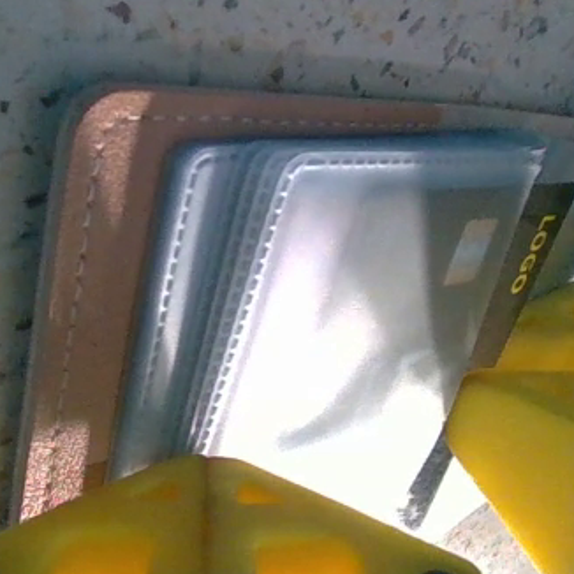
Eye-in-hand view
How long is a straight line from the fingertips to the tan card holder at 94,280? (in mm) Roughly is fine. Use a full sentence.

The straight-line distance between the gripper tips and the tan card holder at 94,280 is 37 millimeters.

